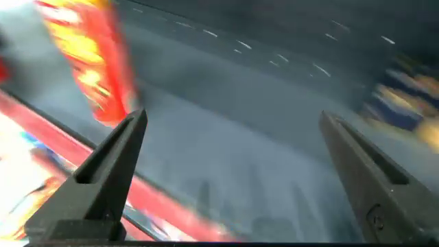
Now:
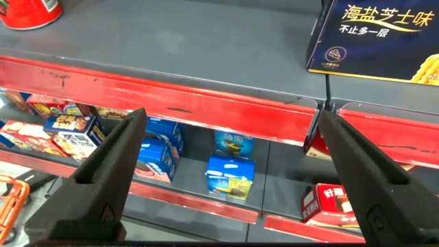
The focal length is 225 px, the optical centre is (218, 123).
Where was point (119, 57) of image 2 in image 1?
[175, 181]
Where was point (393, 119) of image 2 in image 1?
out of view
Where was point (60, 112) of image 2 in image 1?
hidden
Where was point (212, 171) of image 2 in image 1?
out of view
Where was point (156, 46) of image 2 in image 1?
[207, 178]
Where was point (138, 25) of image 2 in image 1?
[198, 148]
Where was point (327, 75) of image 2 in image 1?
out of view
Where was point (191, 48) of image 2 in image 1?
[235, 189]
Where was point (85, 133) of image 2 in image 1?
hidden
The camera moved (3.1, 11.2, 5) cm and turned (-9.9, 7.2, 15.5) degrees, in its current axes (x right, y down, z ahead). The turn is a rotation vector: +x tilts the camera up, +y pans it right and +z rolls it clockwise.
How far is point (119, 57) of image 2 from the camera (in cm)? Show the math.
Match in image 1: (175, 181)
Lens distortion: small
With the camera's turn undone = (175, 181) rotated by (9.9, -7.2, -15.5) degrees = (159, 155)
Parallax in y = 155 − 57 = 98 px
Pixels from centre = 155 − 123 = 32 px
Depth = (focal length × move down − pixels from centre × move ahead) ÷ parallax = (225 × 11.2 − 32 × 5) ÷ 98 = (2520 − 160) ÷ 98 = 2360 ÷ 98 = 24.1 cm
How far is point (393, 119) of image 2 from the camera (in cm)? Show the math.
Match in image 1: out of view, so can't triangulate
Estimated depth ≈ 18.6 cm
